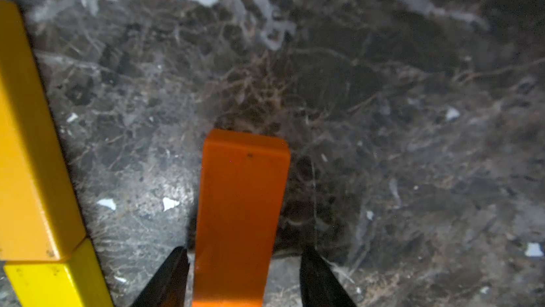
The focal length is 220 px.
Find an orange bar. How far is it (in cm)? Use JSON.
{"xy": [246, 160], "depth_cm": 7.2}
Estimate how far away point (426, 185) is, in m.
0.09
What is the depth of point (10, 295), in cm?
11.8
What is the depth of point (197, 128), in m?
0.09
